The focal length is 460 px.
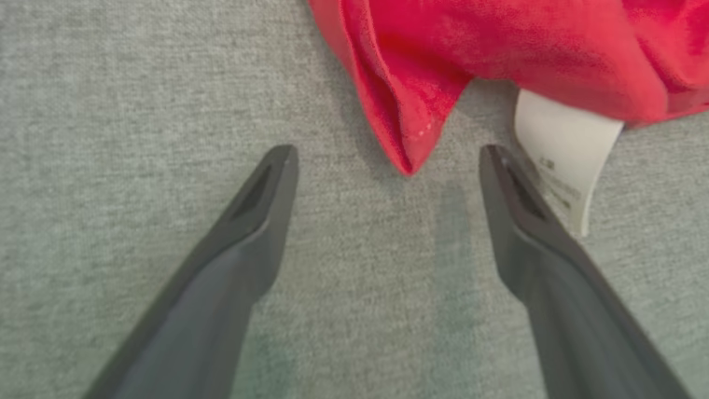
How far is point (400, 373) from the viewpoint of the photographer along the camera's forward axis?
0.106 metres

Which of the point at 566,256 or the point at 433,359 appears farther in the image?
the point at 433,359

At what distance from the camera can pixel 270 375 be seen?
9.9 centimetres

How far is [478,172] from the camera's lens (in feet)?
0.376

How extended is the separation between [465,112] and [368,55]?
0.034 meters

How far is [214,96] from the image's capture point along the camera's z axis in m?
0.101

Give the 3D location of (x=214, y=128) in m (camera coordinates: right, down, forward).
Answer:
(-0.030, -0.015, 0.100)

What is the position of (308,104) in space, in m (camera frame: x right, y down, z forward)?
(-0.011, -0.022, 0.106)

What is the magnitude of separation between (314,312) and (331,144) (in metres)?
0.037

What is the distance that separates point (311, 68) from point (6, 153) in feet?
0.209

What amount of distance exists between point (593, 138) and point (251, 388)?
3.58 inches

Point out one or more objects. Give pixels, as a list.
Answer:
- white care label (562,164)

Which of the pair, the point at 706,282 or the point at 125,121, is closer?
the point at 125,121

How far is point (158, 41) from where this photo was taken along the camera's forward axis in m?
0.099

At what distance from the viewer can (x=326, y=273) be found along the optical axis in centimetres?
10.3

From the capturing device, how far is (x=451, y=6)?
0.301ft

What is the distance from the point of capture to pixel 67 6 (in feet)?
0.311
